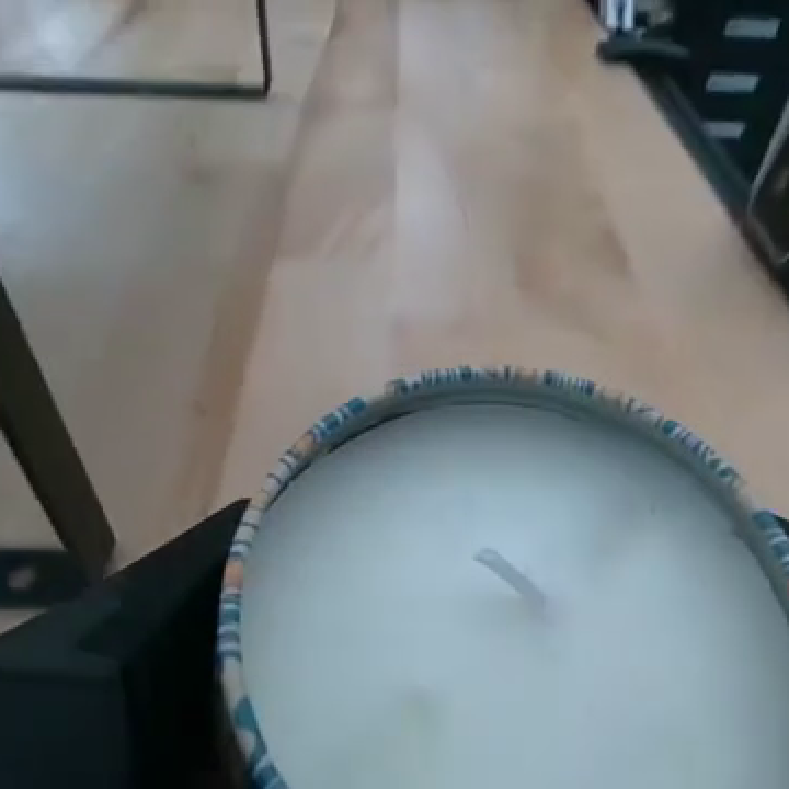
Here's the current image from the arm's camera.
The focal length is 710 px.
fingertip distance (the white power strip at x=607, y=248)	not found
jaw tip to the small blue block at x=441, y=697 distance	not in the image
